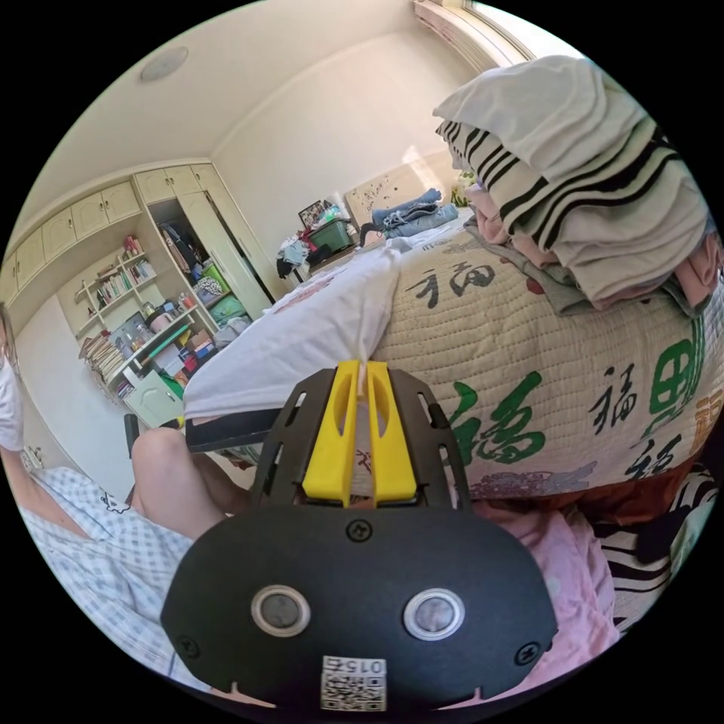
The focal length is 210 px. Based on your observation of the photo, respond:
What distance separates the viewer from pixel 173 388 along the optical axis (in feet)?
6.542

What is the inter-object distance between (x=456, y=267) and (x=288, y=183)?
3497 mm

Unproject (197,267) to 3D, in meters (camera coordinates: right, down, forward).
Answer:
(-2.332, -1.429, 2.263)

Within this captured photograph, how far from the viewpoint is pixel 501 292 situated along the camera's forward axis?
0.212 metres

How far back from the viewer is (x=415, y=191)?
2051 millimetres

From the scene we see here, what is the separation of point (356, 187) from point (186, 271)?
2559mm

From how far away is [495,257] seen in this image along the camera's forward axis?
0.252 metres

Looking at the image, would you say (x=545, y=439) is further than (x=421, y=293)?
No

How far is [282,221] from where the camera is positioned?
272.7cm

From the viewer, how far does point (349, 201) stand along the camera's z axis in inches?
93.10

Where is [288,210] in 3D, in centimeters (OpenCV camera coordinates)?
(-113.5, -241.3, 259.6)

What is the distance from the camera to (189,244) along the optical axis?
7.043 ft

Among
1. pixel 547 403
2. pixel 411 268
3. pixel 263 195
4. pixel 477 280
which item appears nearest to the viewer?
pixel 547 403

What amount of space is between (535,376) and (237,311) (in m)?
3.438

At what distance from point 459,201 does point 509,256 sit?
190.4 cm

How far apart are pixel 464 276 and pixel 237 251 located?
3.671 metres

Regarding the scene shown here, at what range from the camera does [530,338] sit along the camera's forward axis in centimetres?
17.6

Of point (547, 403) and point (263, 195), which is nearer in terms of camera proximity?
point (547, 403)

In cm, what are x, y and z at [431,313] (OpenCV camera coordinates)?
(8.7, -7.0, 25.4)

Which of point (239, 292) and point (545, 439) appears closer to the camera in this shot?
point (545, 439)

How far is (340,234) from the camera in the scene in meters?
2.408

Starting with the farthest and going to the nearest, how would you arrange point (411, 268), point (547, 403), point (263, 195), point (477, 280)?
point (263, 195)
point (411, 268)
point (477, 280)
point (547, 403)

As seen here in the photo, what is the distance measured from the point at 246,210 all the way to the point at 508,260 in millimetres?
4093
